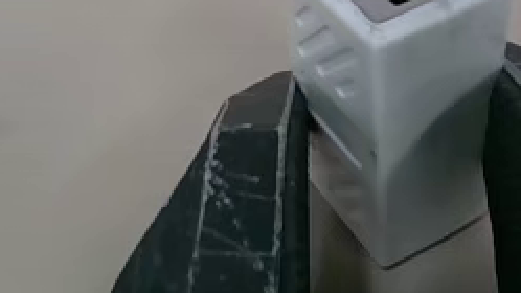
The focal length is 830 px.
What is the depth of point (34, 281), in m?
0.09
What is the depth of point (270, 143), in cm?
7.9
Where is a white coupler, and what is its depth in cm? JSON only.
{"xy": [396, 78], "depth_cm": 8.1}
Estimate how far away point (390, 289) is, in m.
0.09
